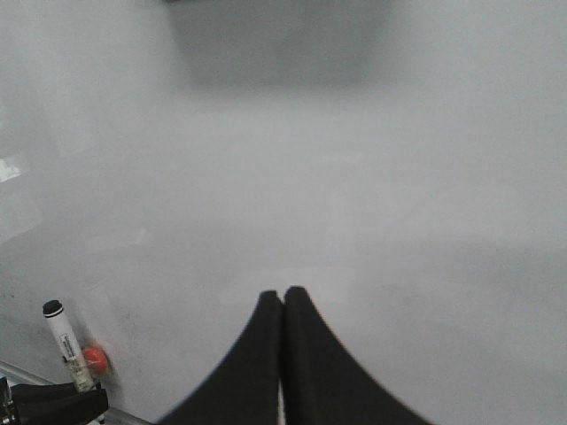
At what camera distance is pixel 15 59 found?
0.296m

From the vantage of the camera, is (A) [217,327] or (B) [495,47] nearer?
(B) [495,47]

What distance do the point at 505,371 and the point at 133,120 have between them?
0.242 metres

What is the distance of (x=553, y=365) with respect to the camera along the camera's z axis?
197 millimetres

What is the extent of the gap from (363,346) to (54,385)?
1.038 feet

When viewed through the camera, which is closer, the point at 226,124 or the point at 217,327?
the point at 226,124

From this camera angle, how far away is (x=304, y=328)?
9.0cm

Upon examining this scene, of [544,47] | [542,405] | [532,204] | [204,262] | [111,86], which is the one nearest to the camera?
[544,47]

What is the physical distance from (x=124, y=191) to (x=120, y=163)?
21 mm

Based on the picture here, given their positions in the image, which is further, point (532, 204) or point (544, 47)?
point (532, 204)

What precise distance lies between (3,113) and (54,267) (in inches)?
5.28

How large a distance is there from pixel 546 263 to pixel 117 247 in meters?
0.271

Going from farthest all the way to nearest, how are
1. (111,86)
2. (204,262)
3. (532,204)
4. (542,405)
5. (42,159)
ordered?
(42,159) → (204,262) → (111,86) → (542,405) → (532,204)

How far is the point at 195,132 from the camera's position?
24.2cm

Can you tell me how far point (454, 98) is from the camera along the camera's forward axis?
173mm

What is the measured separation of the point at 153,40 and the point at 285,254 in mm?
136

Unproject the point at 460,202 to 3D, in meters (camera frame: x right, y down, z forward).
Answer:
(0.075, 0.000, 0.188)

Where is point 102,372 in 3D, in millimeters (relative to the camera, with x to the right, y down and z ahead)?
(-168, 154, 398)

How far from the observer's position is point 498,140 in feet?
0.563

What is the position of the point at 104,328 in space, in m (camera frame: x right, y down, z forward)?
(-0.157, 0.108, 0.377)

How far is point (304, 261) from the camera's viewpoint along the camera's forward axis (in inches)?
9.50

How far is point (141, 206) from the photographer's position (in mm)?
290

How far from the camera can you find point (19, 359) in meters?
0.518
